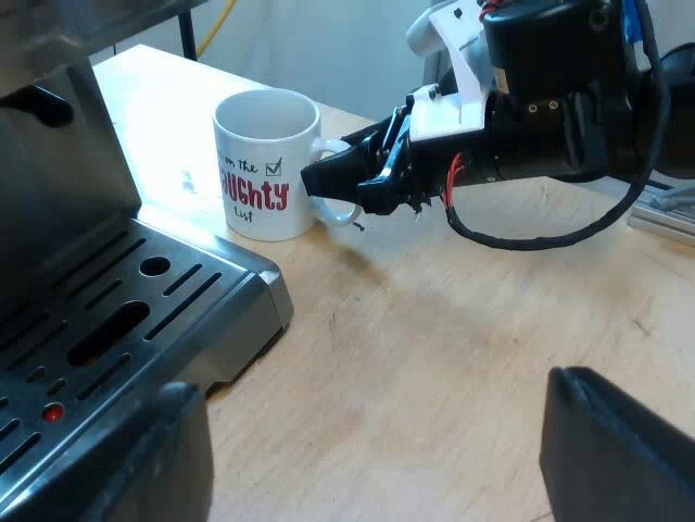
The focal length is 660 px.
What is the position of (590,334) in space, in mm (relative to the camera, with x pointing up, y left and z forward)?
(-40, -167, 472)

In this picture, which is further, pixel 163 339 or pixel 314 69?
pixel 314 69

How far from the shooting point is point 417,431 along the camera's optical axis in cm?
40.5

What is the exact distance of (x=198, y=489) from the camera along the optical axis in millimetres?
111

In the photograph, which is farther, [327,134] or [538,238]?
[327,134]

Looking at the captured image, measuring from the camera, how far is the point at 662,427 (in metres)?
0.092

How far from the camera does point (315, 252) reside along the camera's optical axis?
52.5cm

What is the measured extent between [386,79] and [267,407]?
110.8 centimetres

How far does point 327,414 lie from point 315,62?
3.892ft

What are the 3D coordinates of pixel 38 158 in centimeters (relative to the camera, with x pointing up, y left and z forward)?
(6.9, 18.3, 38.3)

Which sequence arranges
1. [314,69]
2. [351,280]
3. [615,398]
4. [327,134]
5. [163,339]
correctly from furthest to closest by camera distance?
[314,69], [327,134], [351,280], [163,339], [615,398]

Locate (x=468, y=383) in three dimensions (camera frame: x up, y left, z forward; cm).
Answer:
(-7.0, -7.4, 43.4)

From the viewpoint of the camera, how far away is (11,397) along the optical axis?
342mm

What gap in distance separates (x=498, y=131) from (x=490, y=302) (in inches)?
5.80

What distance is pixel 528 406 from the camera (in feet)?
1.385

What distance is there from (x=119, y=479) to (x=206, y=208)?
0.495 metres

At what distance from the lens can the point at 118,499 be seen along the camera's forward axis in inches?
3.15

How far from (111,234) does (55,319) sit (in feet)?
0.259

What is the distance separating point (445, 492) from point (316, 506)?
0.073 metres

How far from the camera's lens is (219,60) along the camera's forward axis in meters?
1.579

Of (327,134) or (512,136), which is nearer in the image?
(512,136)

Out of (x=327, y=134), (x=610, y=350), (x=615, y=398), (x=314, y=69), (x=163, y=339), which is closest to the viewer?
(x=615, y=398)

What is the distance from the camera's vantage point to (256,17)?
145.9cm
